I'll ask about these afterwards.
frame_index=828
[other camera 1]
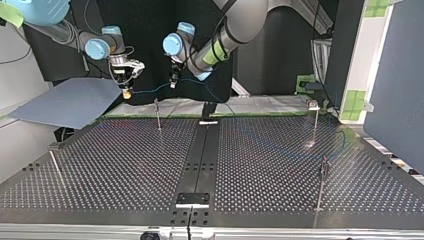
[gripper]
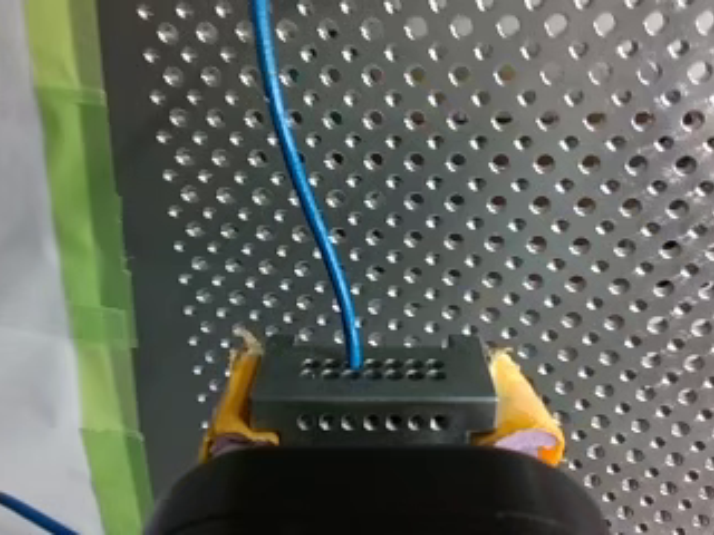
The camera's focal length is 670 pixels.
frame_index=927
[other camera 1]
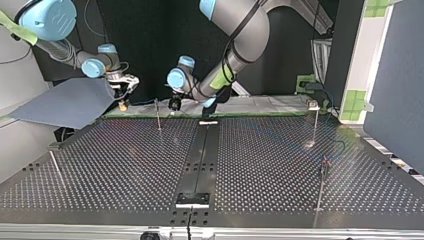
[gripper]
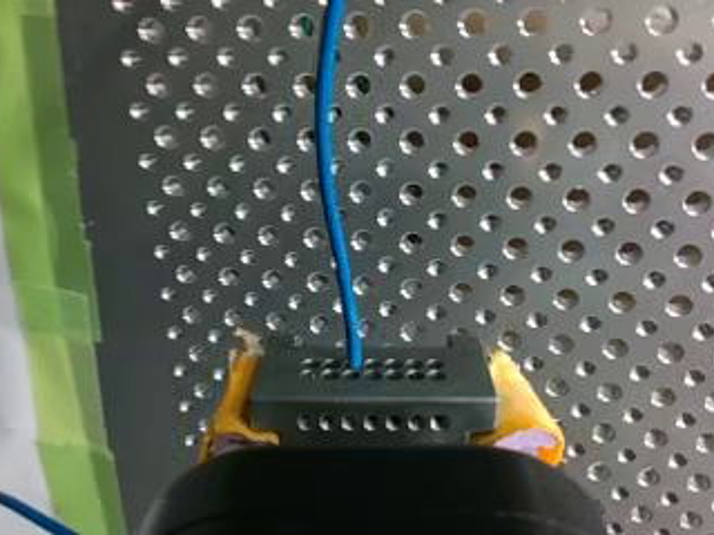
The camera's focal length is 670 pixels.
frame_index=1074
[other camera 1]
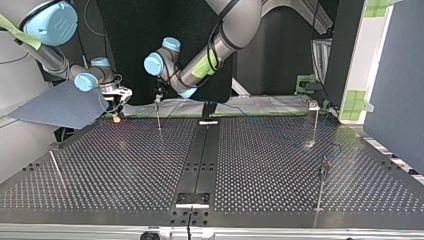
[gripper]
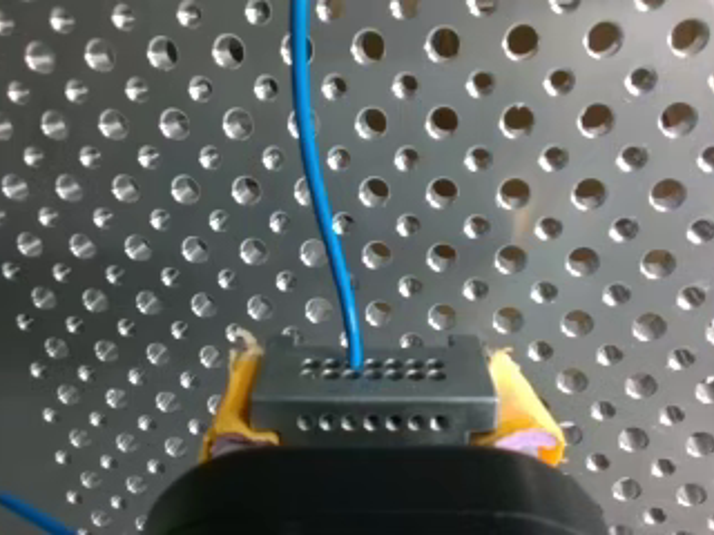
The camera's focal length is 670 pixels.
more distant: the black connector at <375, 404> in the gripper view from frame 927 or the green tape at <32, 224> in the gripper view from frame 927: green tape
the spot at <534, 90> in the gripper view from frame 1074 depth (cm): 18
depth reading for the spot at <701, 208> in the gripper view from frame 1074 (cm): 18
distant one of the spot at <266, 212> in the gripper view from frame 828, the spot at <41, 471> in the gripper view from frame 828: spot at <41, 471> in the gripper view from frame 828
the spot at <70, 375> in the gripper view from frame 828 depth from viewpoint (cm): 43
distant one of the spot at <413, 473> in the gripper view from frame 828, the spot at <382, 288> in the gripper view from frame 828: spot at <382, 288> in the gripper view from frame 828
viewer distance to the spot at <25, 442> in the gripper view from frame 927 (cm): 36
